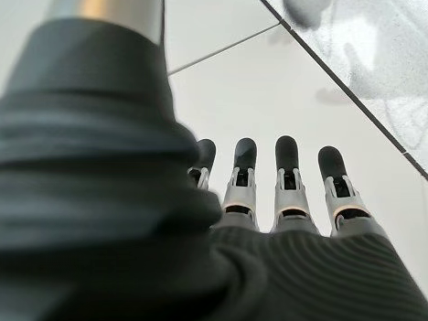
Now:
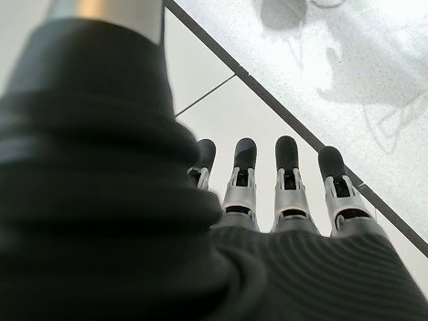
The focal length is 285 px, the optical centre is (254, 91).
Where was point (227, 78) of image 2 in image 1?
[270, 26]
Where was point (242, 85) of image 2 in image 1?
[286, 35]
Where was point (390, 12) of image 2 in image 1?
out of view
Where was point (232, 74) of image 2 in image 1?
[276, 23]
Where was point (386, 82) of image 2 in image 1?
out of view
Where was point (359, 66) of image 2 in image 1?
[418, 21]
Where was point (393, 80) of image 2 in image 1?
out of view
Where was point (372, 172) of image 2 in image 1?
[417, 140]
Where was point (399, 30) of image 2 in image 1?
out of view
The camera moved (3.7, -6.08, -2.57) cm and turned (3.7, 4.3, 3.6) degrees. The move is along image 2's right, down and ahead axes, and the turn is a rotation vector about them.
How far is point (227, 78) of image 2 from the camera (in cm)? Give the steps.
Same point in image 1: (270, 26)
Lens distortion: small
Without the rotation = (270, 26) rotated by (-3.7, -4.3, -3.6) degrees = (245, 45)
Disparity in y = 45 − 78 = -33 px
Pixels from centre = 45 − 91 = -46 px
Depth = (focal length × move down − pixels from centre × move ahead) ÷ disparity = (285 × (-6.08) − (-46) × (-2.57)) ÷ (-33) = (-1732.8 − 118.22) ÷ (-33) = -1851.02 ÷ (-33) = 56.1 cm
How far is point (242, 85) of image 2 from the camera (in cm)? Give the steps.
Same point in image 1: (286, 35)
Lens distortion: small
Without the rotation = (286, 35) rotated by (-3.7, -4.3, -3.6) degrees = (261, 53)
Disparity in y = 53 − 85 = -32 px
Pixels from centre = 53 − 91 = -38 px
Depth = (focal length × move down − pixels from centre × move ahead) ÷ disparity = (285 × (-6.08) − (-38) × (-2.57)) ÷ (-32) = (-1732.8 − 97.66) ÷ (-32) = -1830.46 ÷ (-32) = 57.2 cm
